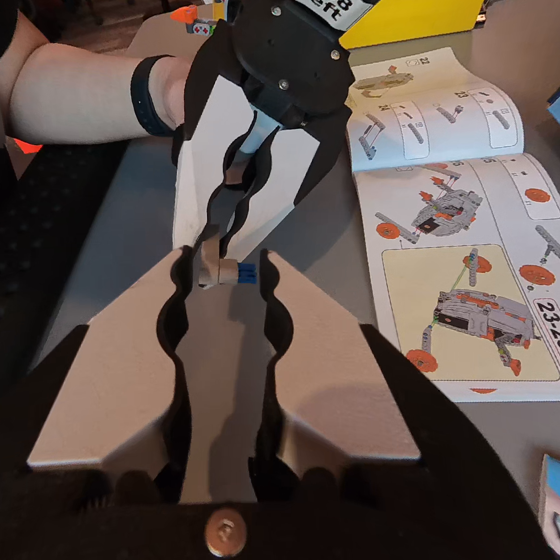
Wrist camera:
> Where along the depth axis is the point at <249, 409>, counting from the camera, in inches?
About 7.9 in.
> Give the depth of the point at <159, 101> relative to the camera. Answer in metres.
It's roughly 0.276 m from the lens.
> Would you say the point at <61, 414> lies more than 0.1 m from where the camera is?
nope
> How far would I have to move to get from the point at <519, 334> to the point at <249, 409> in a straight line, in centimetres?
I get 15.2 cm.
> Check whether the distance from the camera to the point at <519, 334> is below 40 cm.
yep
